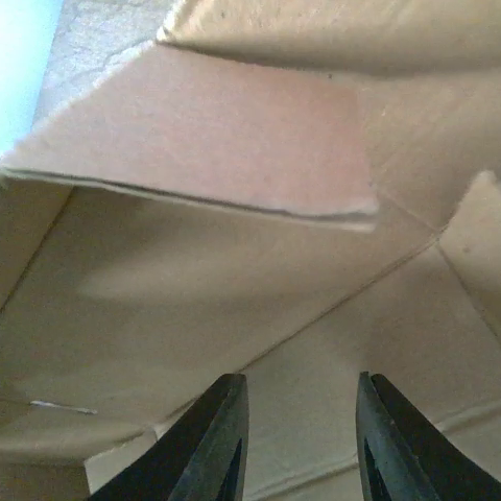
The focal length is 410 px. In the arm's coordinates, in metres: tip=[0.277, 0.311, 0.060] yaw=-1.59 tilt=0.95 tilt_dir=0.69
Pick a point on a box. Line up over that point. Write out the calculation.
Box: at (445, 324)
Where the gripper would land: (397, 384)
Error right in the picture: about 0.017 m
Error up in the picture: about 0.018 m
Picture right, in the arm's axes = (cos(yaw), sin(yaw)) = (cos(-1.59), sin(-1.59)) = (-0.019, -1.000)
Picture up, in the arm's axes = (-sin(yaw), cos(yaw)) = (1.000, -0.019)
Move = error right * picture right + error up * picture up = 0.017 * (-0.019, -1.000) + 0.018 * (1.000, -0.019) = (0.018, -0.017) m
Target = tip + move = (0.277, 0.311) + (0.018, -0.017) = (0.295, 0.294) m
Distance to move = sqrt(0.018^2 + (-0.017)^2) = 0.025 m
Lined up before the move (within 0.02 m)? 0.025 >= 0.02, so no
